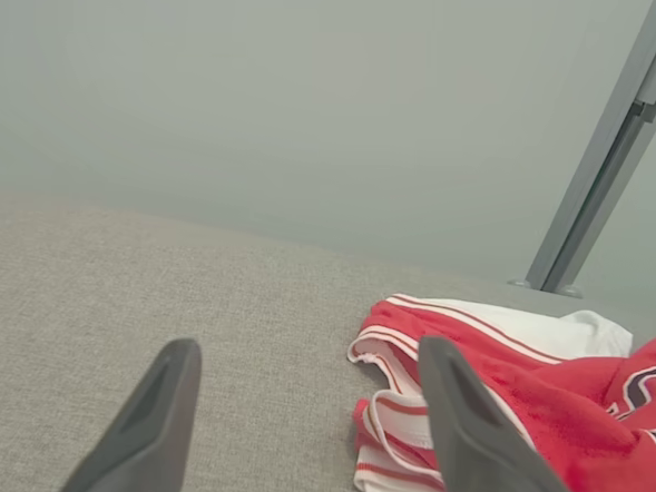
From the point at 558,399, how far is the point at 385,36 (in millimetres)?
485

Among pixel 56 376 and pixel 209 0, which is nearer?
pixel 56 376

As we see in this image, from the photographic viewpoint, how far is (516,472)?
0.231 ft

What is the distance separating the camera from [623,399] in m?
0.272

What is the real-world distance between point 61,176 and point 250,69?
0.277 meters

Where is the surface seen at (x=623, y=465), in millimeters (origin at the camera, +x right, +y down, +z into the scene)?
(116, 86, 206)

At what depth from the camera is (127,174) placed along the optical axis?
695 mm

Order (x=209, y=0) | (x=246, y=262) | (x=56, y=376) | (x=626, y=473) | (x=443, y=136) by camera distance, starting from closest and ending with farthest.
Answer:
(x=626, y=473)
(x=56, y=376)
(x=246, y=262)
(x=209, y=0)
(x=443, y=136)

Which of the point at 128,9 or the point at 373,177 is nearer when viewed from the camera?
the point at 128,9

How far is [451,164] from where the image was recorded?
68.1 cm

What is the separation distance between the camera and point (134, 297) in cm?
31.4

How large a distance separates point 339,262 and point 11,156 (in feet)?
1.626

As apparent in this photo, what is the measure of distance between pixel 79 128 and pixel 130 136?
6.2 cm

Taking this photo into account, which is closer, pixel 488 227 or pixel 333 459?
pixel 333 459

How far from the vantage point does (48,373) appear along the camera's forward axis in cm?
24.4

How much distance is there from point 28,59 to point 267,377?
55.6 centimetres

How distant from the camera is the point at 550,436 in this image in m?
0.233

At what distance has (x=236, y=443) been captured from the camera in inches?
8.91

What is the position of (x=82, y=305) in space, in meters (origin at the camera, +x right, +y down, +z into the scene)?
(-0.135, 0.033, 0.296)

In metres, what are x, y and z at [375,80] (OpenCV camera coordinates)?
(0.053, -0.182, 0.641)

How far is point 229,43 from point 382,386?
47.5 centimetres

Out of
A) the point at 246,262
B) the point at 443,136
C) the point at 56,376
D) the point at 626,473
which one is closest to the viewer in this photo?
the point at 626,473

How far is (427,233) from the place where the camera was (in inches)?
28.40
